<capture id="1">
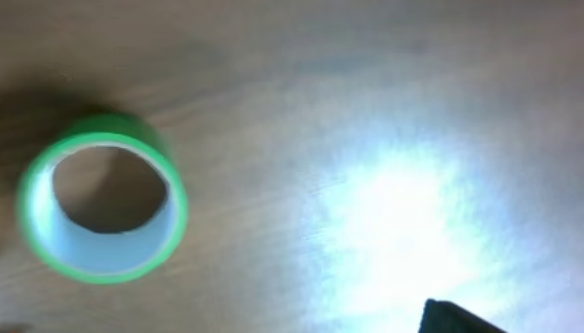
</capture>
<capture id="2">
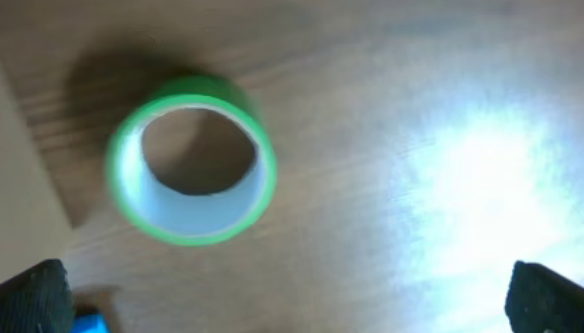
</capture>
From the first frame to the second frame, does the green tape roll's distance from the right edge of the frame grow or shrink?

shrink

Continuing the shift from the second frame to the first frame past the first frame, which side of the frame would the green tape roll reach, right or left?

left

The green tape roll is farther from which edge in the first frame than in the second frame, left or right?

right

